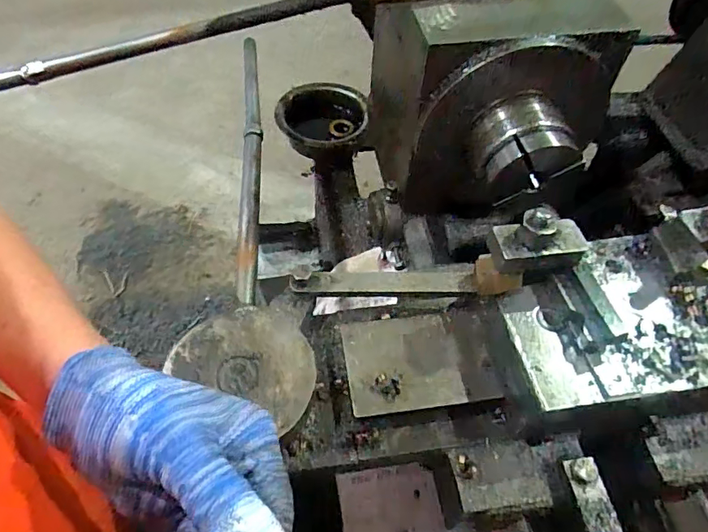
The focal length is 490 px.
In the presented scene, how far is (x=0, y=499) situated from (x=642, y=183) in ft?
2.057

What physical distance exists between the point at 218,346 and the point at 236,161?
5.097 feet

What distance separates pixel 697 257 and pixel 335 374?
0.834ft

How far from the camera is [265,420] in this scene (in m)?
0.232

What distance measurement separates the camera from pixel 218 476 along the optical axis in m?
0.191

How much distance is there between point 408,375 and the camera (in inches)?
13.13

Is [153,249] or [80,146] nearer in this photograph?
[153,249]

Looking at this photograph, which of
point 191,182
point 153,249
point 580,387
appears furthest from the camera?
point 191,182

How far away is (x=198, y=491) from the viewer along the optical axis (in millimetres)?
187

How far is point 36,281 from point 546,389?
30.2cm

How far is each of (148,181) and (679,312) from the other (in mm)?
1789

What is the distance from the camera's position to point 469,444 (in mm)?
323

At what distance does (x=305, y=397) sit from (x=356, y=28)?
19.18 inches

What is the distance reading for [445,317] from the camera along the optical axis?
36.3 centimetres

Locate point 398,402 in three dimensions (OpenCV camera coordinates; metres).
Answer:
(0.029, 0.089, 0.323)

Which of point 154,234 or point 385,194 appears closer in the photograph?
point 385,194

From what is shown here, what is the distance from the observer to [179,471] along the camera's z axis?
0.190m

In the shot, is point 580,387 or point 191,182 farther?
point 191,182

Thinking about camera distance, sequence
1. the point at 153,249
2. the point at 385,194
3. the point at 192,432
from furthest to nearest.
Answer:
the point at 153,249 > the point at 385,194 > the point at 192,432

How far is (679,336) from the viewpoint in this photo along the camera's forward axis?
0.312 meters

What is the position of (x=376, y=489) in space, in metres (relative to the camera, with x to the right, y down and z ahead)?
(0.019, 0.193, 0.431)

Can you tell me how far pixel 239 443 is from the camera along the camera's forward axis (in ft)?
0.720

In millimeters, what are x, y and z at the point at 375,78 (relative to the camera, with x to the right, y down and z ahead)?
(25, -223, 572)
